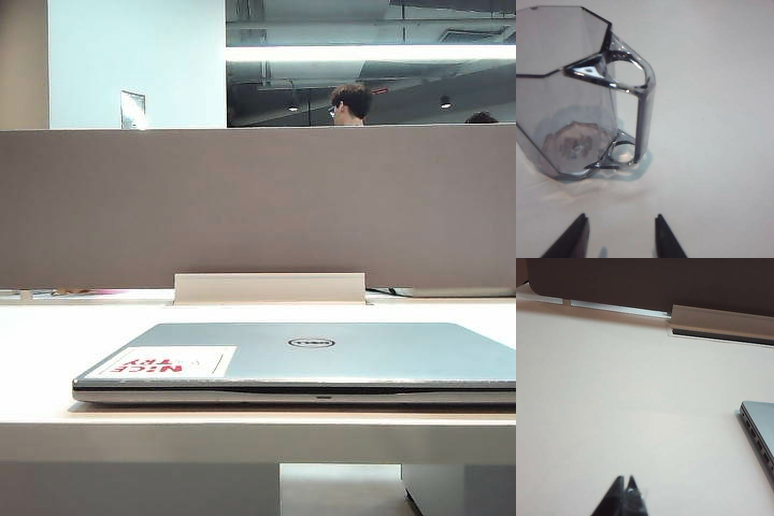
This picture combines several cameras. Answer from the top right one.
Q: is the surface at (751, 104) nearer to camera compared to the surface at (516, 241)
Yes or no?
A: No
Q: which of the surface at (668, 239) and the surface at (628, 239) does the camera see from farther away
Answer in a sentence.
A: Of the surface at (668, 239) and the surface at (628, 239), the camera is farther from the surface at (628, 239).
Q: Farther one, the surface at (761, 141) or the surface at (574, 231)? Answer in a sentence.
A: Of the two, the surface at (761, 141) and the surface at (574, 231), the farther is the surface at (761, 141).
Q: how far away is the surface at (665, 99) from the camera in this shot
Report lengths in millimeters. Answer in a sentence.
A: Relative to the camera, the surface at (665, 99) sits at a depth of 254 mm.
Q: How far apart, point to point, are the surface at (516, 241) and the surface at (628, 239), in millimeters? Answer in a sentence.
A: The segment joining the surface at (516, 241) and the surface at (628, 239) has a length of 72 mm.
Q: distance the surface at (665, 99) and the surface at (574, 231)
Report lengths in millimeters. Answer in a sentence.
A: The surface at (574, 231) lies at a distance from the surface at (665, 99) of about 187 mm.
